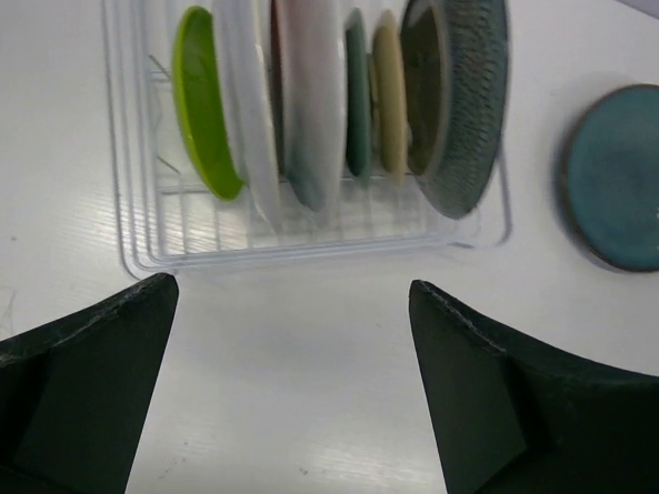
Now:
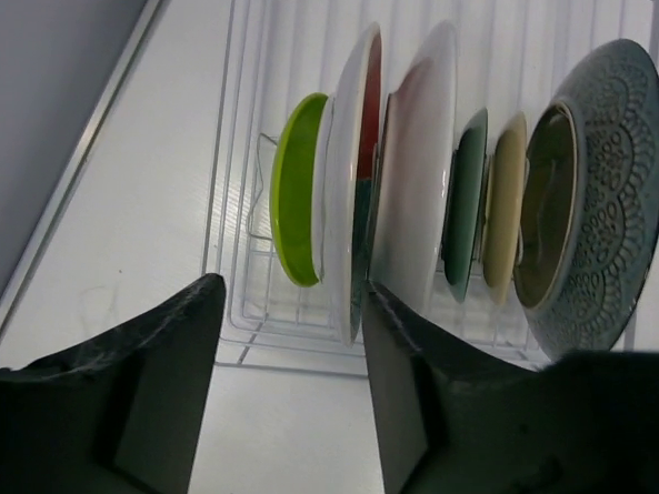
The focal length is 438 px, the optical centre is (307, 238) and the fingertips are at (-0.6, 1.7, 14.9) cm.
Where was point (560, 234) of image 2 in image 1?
[436, 107]
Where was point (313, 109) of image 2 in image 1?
[197, 22]
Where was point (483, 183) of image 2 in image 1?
[369, 79]
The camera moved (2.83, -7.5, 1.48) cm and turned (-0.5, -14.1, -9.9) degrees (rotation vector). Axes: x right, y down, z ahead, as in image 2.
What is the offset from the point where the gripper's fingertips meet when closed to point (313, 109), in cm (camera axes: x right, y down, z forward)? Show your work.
Same point in image 1: (197, 22)
Lens distortion: small
With the camera's turn undone = (197, 22) rotated by (0.5, 14.1, 9.9) degrees = (344, 15)
Disparity in y = 15 - 109 = -94 px
Pixels from centre = 15 - 238 = -223 px
Depth = (focal length × move down - pixels from centre × move ahead) / disparity = (438 × (-7.5) - (-223) × 1.48) / (-94) = (-3285 - (-330.04)) / (-94) = -2954.96 / (-94) = 31.4 cm
Right of the camera = (x - centre x) × depth / focal length = (313 - 307) × 31.4 / 438 = 0.4 cm
Down from the camera = (y - centre y) × depth / focal length = (109 - 238) × 31.4 / 438 = -9.2 cm
From the fingertips = (right, down, depth) - fingertips = (0.4, -9.2, 31.4) - (-0.6, 1.7, 14.9) = (1.0, -10.9, 16.5) cm
Is that point where the fingertips would close? no
